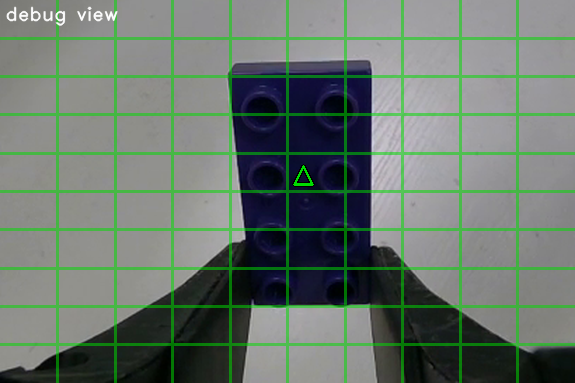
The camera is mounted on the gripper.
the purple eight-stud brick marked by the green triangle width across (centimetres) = 3.0
